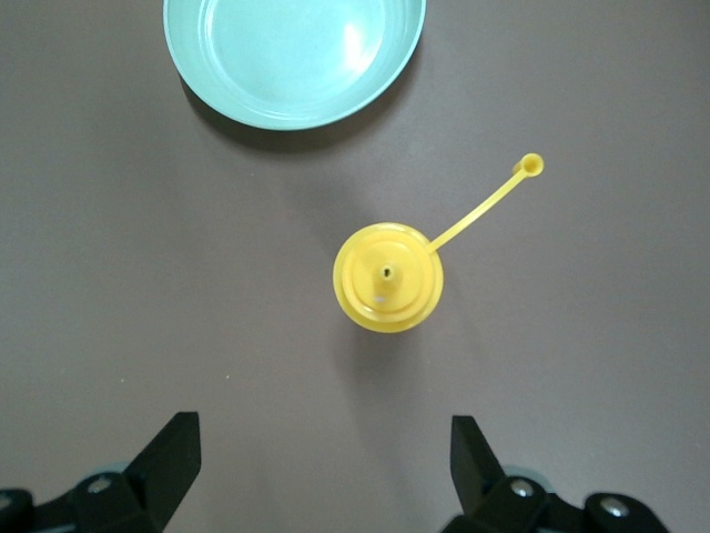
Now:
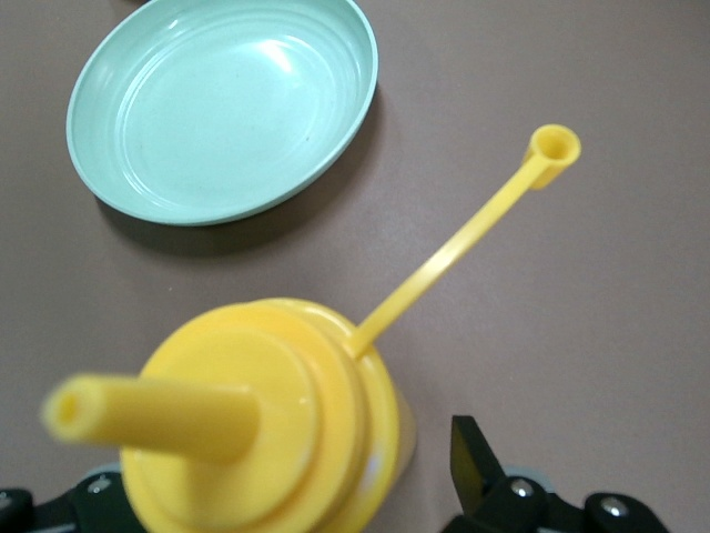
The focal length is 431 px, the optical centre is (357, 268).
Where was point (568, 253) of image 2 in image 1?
[537, 181]
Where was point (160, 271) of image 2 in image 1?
[242, 160]
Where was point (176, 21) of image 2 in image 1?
out of view
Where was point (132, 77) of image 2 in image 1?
out of view
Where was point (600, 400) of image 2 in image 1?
[535, 278]
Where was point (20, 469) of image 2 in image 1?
[154, 288]
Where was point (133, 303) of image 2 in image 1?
[223, 182]
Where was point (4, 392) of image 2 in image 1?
[133, 237]
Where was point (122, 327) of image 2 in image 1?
[216, 199]
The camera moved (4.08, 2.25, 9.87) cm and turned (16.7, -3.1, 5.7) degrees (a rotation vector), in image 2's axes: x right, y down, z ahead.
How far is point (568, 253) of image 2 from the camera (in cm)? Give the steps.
Match in image 1: (537, 181)
Lens distortion: small
Without the rotation = (537, 181) rotated by (-16.7, 3.1, -5.7) degrees = (557, 289)
Parallax in y = 289 - 253 = 36 px
Pixels from centre = 289 - 268 = 21 px
Depth = (focal length * move down - pixels from centre * move ahead) / parallax = (431 * 2.25 - 21 * 9.87) / 36 = (969.75 - 207.27) / 36 = 762.48 / 36 = 21.2 cm
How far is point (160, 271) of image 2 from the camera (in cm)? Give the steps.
Match in image 1: (242, 160)
Lens distortion: small
Without the rotation = (242, 160) rotated by (-16.7, 3.1, -5.7) degrees = (266, 298)
Parallax in x = 266 - 160 = 106 px
Pixels from centre = 266 - 357 = -91 px
Depth = (focal length * move right - pixels from centre * move ahead) / parallax = (431 * 4.08 - (-91) * 9.87) / 106 = (1758.48 - (-898.17)) / 106 = 2656.65 / 106 = 25.1 cm
